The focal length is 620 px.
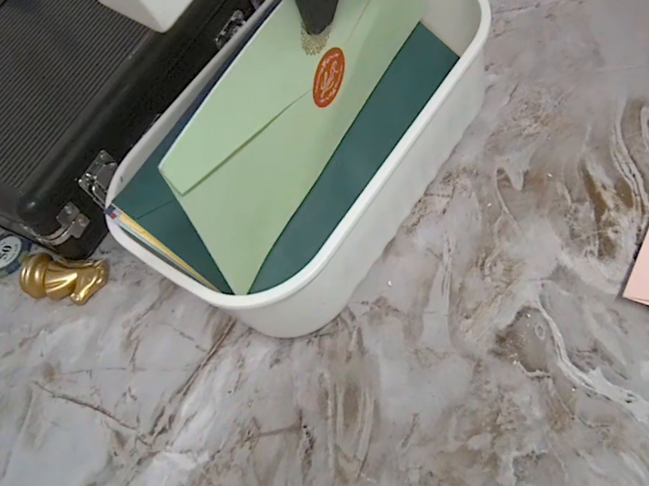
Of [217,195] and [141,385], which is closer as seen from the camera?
[217,195]

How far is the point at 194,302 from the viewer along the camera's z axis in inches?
15.91

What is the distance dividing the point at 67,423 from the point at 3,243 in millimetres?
164

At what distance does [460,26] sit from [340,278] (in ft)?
0.586

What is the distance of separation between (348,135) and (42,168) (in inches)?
7.75

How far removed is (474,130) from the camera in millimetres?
403

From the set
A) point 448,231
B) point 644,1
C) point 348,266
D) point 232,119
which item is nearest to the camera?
point 232,119

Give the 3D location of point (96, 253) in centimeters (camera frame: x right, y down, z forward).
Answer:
(-15.7, 0.8, 45.6)

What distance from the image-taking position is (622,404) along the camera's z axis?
0.931 ft

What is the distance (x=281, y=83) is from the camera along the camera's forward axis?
0.314 m

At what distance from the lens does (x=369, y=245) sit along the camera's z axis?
1.144ft

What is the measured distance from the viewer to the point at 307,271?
1.005ft

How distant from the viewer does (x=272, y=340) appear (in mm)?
369

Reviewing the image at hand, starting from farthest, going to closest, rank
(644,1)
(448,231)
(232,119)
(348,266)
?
(644,1), (448,231), (348,266), (232,119)

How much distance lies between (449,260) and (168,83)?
9.52 inches

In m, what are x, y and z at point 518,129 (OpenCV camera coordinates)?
(0.126, -0.067, 0.390)

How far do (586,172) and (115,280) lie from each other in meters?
0.311

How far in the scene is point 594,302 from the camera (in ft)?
1.032

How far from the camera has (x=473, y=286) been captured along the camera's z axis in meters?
0.343

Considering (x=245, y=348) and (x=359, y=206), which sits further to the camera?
(x=245, y=348)

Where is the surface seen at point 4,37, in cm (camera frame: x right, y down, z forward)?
(-24.5, -14.8, 52.2)

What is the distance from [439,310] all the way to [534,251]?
63 millimetres

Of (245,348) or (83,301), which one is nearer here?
(245,348)
